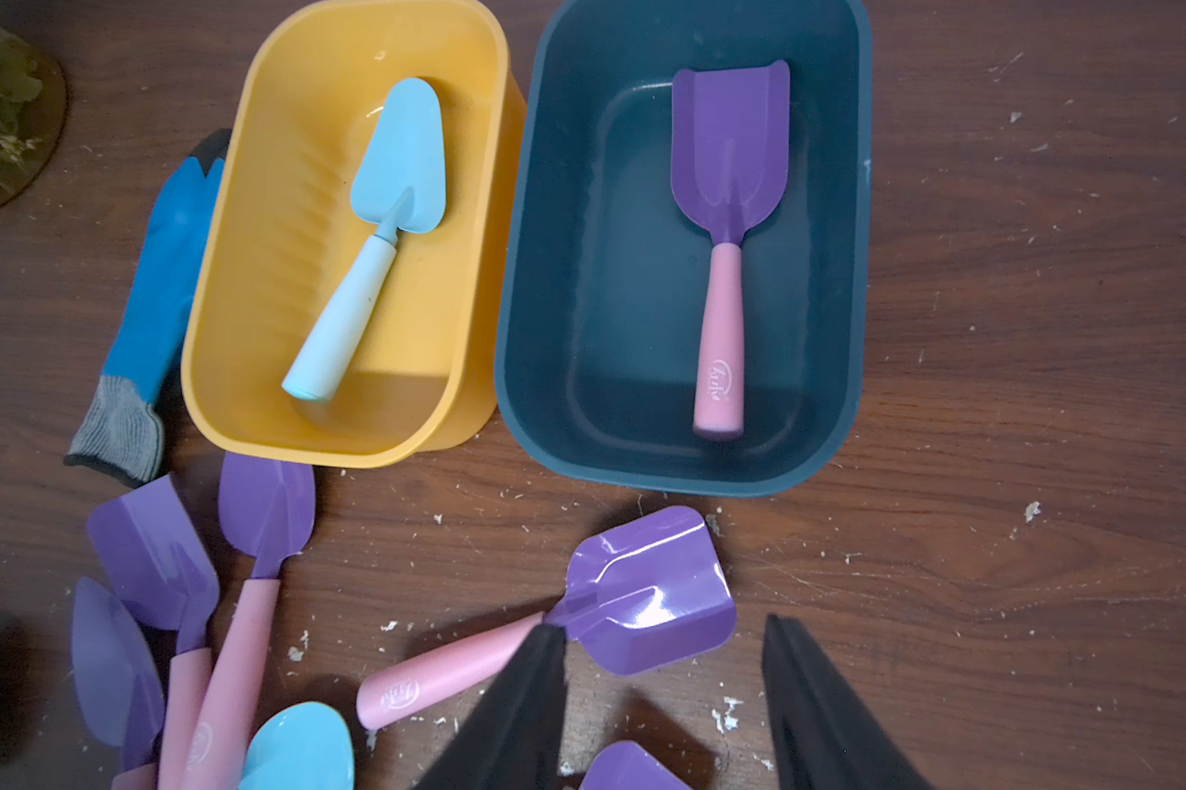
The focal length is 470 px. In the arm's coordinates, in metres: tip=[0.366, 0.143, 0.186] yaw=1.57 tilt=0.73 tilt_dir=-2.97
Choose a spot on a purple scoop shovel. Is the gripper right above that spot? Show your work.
Purple scoop shovel: at (647, 592)
Where the gripper would land: (689, 569)
Error right in the picture ≈ -0.021 m
Error up in the picture ≈ -0.011 m
Picture right, in the arm's axes = (cos(yaw), sin(yaw)) = (cos(1.57), sin(1.57)) = (0.001, 1.000)
Picture up, in the arm's axes = (-sin(yaw), cos(yaw)) = (-1.000, 0.001)
Move = error right × picture right + error up × picture up = -0.021 × (0.001, 1.000) + (-0.011) × (-1.000, 0.001) = (0.011, -0.021) m
Goal = tip + move = (0.366, 0.143) + (0.011, -0.021) = (0.377, 0.122) m
Distance to move = √(0.011² + (-0.021)²) = 0.024 m
Lined up (within 0.02 m)? 0.024 ≥ 0.02, so no
